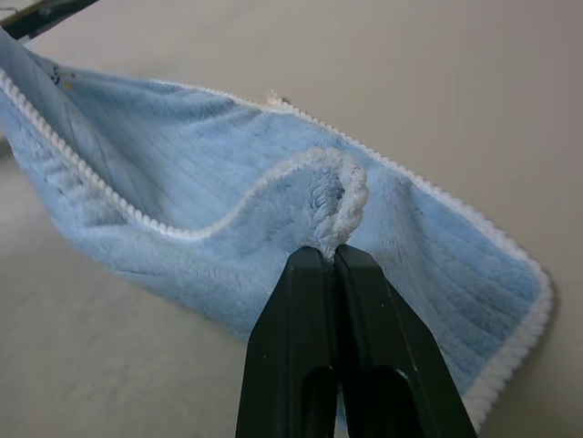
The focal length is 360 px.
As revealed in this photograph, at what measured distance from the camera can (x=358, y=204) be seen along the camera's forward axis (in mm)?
87

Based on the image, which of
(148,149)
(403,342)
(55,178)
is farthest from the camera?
(148,149)

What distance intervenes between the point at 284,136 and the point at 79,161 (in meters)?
0.117

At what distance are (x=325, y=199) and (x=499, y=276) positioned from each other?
92mm

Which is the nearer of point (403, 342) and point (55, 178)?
point (403, 342)

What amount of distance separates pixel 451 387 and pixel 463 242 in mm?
106

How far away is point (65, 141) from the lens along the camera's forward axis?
0.630 feet

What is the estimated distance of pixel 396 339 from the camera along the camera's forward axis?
6.2 cm

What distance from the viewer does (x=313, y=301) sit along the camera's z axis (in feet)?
0.219

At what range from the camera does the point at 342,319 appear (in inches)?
2.79

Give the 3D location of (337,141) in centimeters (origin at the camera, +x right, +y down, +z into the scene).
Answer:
(3.1, -4.7, 21.9)

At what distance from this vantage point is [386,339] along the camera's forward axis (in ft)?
0.201

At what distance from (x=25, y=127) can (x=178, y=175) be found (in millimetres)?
82

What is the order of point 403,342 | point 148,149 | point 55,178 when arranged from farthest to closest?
point 148,149 → point 55,178 → point 403,342

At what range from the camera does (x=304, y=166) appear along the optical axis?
0.330 feet

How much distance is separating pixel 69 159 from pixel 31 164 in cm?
2.3

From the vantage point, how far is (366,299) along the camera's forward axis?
6.8 centimetres

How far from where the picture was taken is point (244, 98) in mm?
292

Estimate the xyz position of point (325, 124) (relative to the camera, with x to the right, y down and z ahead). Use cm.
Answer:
(2.5, -6.2, 23.6)

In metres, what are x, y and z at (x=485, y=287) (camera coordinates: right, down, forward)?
(0.077, 0.027, 0.138)

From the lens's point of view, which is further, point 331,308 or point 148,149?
point 148,149

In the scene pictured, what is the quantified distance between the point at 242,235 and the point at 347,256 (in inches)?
2.40
